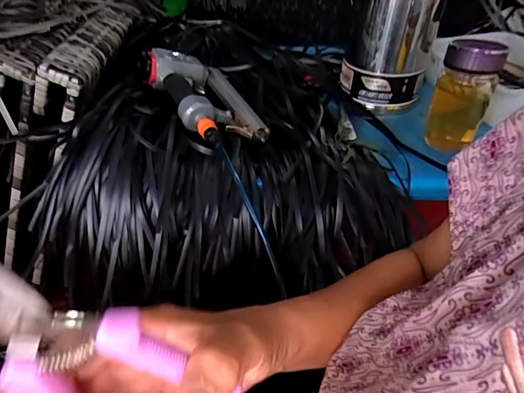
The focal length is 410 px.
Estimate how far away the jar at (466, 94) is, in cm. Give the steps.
Edge pixels: (480, 39), (445, 151)
Physical size ≈ 18.1 cm
Size in the image = √((480 - 445)² + (151 - 39)²) = 117 px
Depth = focal length · physical size / size in the image = 410 · 18.1 / 117 = 63.4 cm
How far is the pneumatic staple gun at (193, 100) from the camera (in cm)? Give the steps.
Edge pixels: (149, 52), (266, 138)
Physical size ≈ 24.7 cm
Size in the image = √((266 - 149)² + (138 - 52)²) = 145 px
Depth = focal length · physical size / size in the image = 410 · 24.7 / 145 = 69.8 cm
